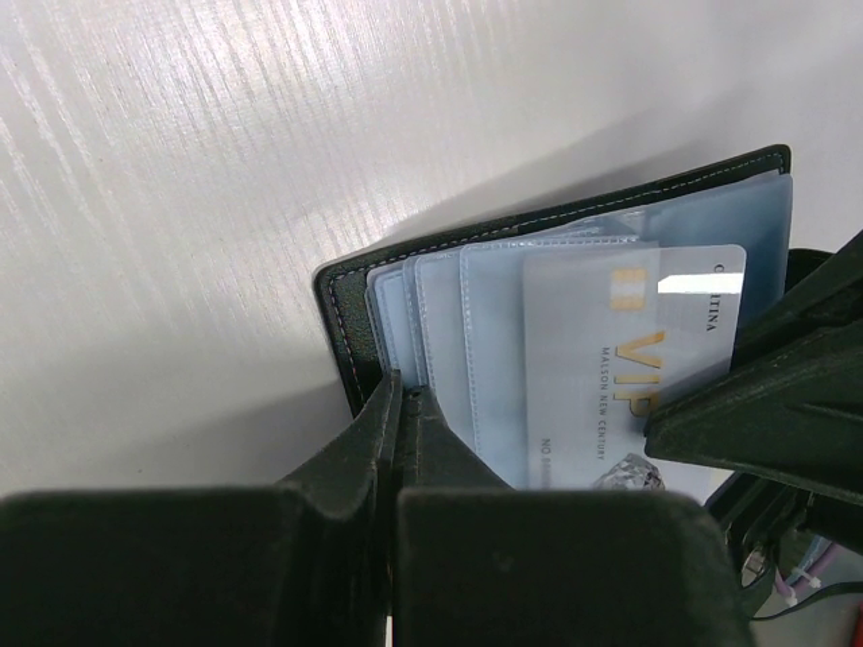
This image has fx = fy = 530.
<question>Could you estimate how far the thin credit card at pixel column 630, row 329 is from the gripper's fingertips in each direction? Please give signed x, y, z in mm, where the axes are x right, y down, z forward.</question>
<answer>56, -19, -15</answer>
